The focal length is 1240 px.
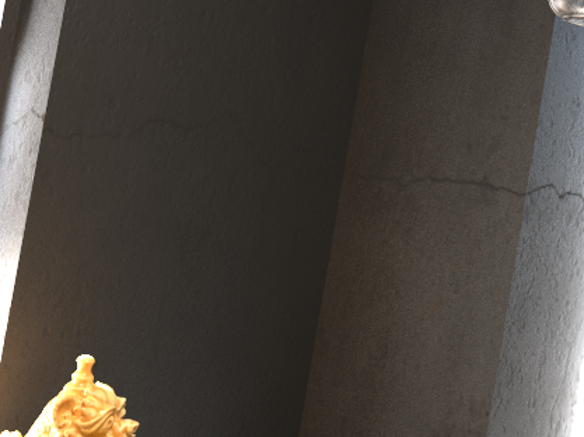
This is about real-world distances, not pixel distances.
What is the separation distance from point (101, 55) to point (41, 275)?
0.59 metres

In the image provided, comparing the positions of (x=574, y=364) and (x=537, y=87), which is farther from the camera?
(x=574, y=364)

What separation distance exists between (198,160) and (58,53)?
1.83 feet

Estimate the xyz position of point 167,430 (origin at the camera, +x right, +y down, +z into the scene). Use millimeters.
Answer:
(-352, 592, 3555)

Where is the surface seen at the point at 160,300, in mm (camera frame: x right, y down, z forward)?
(-365, 224, 3460)

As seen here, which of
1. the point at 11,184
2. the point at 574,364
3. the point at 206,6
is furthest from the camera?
the point at 574,364

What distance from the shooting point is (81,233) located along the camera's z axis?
324 centimetres

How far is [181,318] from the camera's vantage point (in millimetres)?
3522

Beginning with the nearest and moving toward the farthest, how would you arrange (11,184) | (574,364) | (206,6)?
(11,184), (206,6), (574,364)

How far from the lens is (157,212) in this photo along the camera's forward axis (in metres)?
3.40

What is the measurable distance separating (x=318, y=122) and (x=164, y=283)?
2.33ft

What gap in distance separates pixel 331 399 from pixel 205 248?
0.66m

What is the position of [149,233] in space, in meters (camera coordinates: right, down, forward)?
(-0.39, 0.04, 3.39)

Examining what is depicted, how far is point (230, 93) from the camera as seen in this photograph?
3.51 metres

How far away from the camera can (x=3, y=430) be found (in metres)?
3.18

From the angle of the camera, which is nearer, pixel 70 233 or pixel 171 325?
pixel 70 233

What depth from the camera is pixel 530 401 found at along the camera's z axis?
3540 mm

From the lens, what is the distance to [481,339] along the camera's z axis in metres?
3.46

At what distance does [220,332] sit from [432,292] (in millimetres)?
618

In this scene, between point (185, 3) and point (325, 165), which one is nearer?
point (185, 3)

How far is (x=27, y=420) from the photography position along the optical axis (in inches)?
127

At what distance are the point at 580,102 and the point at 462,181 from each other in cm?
39

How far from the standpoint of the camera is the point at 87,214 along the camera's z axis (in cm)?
324
